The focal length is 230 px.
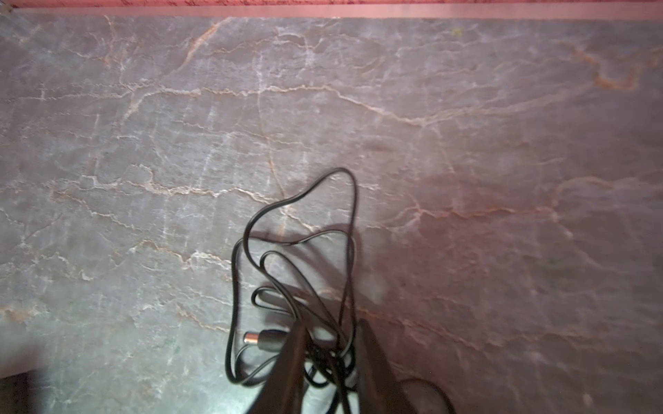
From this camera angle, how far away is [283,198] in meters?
0.14

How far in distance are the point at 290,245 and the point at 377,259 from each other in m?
0.05

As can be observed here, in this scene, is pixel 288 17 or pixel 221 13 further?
pixel 221 13

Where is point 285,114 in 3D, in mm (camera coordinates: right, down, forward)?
(-26, -51, 148)

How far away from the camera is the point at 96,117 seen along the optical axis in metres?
0.20

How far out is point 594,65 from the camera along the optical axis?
0.11 metres

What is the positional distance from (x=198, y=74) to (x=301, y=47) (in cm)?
8.4

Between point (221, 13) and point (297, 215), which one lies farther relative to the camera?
point (221, 13)

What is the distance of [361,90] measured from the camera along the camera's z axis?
137 mm

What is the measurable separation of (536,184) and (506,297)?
0.157 ft

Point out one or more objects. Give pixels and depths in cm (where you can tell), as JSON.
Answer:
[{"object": "plug", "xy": [256, 338], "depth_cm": 11.9}, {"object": "tangled black cord", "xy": [352, 200]}]

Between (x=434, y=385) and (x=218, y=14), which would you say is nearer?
(x=434, y=385)

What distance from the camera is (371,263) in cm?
11.4

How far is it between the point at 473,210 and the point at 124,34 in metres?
0.32

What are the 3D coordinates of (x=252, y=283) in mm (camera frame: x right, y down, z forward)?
(-41, 43, 128)

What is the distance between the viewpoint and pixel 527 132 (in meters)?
0.11

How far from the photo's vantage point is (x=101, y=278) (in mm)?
159

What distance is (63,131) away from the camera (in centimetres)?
21.2
